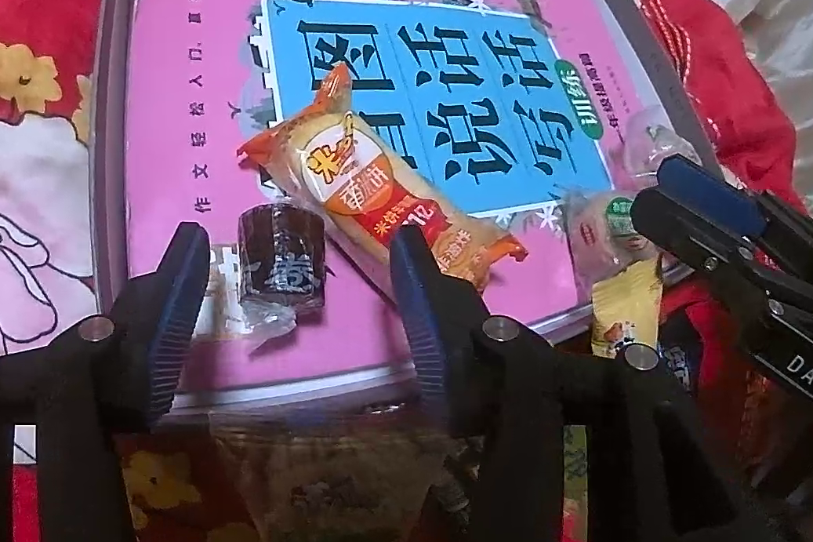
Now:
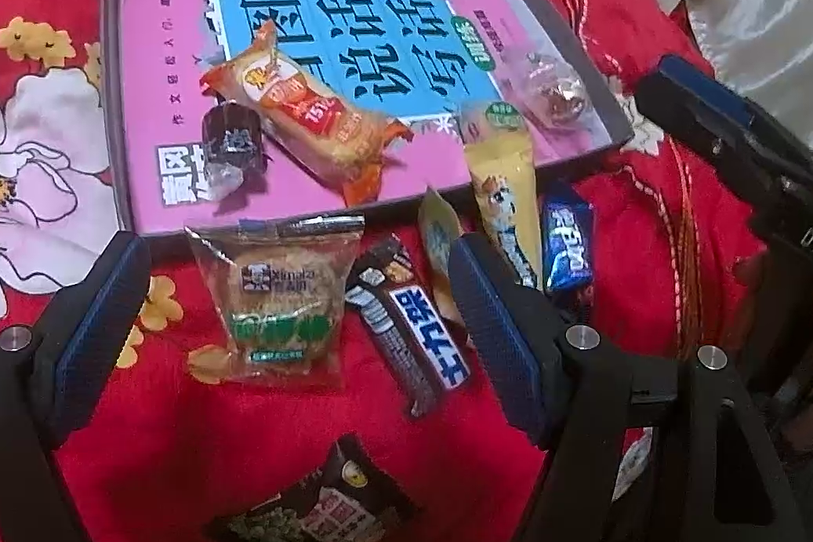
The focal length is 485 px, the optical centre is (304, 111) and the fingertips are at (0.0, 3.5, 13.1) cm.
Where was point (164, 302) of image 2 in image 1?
[175, 484]
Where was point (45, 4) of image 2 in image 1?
[24, 14]
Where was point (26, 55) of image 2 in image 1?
out of view
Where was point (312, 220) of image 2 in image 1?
[389, 407]
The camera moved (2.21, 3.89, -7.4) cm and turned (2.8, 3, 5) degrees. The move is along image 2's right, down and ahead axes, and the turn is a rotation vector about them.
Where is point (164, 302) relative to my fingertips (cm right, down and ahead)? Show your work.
Match in image 1: (175, 484)
Lens distortion: too large to triangulate
Estimated depth ~ 16.9 cm
Right of the camera ~ -5.3 cm
Down from the camera ~ 7.3 cm
From the fingertips = (right, down, depth) - fingertips = (-5.3, 7.3, 16.9) - (0.0, 3.5, 13.1) = (-5.3, 3.8, 3.8) cm
Is that point where the fingertips would close? no
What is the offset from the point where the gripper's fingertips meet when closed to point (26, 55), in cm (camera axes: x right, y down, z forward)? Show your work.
Match in image 1: out of view, so can't triangulate
Estimated depth ~ 21.9 cm
Right of the camera ~ -14.3 cm
Down from the camera ~ -2.9 cm
From the fingertips = (right, down, depth) - fingertips = (-14.3, -2.9, 21.9) - (0.0, 3.5, 13.1) = (-14.3, -6.4, 8.8) cm
Is that point where the fingertips would close? no
